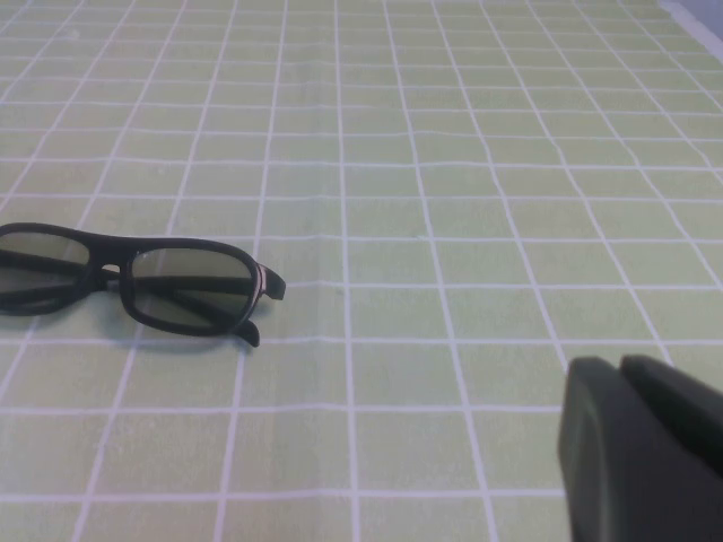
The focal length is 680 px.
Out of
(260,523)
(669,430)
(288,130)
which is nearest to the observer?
(669,430)

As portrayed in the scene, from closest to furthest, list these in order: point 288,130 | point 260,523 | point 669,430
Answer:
point 669,430
point 260,523
point 288,130

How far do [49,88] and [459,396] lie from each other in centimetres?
41.2

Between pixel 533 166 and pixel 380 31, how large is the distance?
257 mm

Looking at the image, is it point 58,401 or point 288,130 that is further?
point 288,130

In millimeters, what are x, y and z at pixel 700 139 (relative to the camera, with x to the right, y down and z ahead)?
(253, -108, 512)

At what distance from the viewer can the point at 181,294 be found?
0.34 metres

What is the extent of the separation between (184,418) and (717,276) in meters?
0.30

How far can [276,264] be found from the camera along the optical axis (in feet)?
1.25

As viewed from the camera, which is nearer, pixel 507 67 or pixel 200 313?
pixel 200 313

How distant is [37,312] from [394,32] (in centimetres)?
44.1

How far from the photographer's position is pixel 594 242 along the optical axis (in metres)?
0.41

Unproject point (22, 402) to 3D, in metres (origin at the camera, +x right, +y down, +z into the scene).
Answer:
(-0.147, 0.051, 0.302)

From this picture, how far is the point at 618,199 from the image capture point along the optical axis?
445 mm

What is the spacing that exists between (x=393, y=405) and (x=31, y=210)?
0.25m

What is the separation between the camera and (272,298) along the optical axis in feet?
1.17

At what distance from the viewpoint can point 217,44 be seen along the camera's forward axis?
23.97 inches

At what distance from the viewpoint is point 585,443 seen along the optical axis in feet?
0.35

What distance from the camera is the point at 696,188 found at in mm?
460

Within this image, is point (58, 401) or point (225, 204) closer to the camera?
point (58, 401)

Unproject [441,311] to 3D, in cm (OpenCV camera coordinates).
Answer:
(4.3, 1.3, 35.8)

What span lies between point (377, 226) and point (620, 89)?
288 millimetres

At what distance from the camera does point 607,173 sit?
47.0 cm
